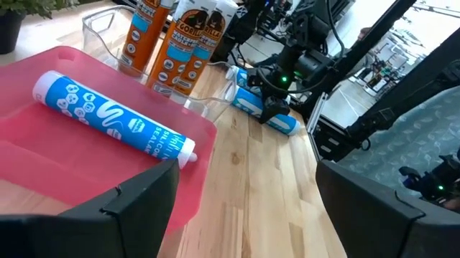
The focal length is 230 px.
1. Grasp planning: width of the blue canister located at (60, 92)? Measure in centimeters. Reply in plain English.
My estimate is 4.6 centimetres.
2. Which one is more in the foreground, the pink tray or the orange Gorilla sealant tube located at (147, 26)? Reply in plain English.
The pink tray is closer.
